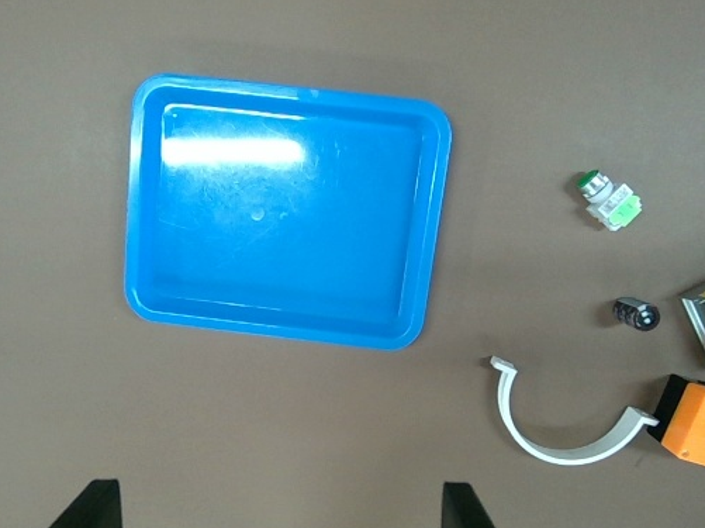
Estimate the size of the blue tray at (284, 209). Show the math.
Physical span ~ 32.8 cm
Edge pixels: (130, 194), (436, 228)
Apparent span = sqrt((436 - 130)**2 + (228 - 194)**2) = 308 px
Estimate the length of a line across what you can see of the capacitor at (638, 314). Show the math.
Physical span ~ 4.6 cm
Edge pixels: (614, 304), (657, 322)
Apparent span = sqrt((657 - 614)**2 + (322 - 304)**2) = 47 px
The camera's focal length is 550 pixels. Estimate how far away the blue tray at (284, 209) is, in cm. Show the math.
Depth = focal length * physical span / apparent span = 550 * 32.8 / 308 = 58.6 cm
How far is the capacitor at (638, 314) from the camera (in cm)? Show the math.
Depth = focal length * physical span / apparent span = 550 * 4.6 / 47 = 53.8 cm
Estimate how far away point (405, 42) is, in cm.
56.2
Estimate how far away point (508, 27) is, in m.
0.554
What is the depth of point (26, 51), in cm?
58.1
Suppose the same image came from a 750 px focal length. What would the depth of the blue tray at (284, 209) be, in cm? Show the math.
Depth = focal length * physical span / apparent span = 750 * 32.8 / 308 = 79.9 cm
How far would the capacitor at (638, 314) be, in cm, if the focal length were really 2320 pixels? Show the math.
Depth = focal length * physical span / apparent span = 2320 * 4.6 / 47 = 227.1 cm
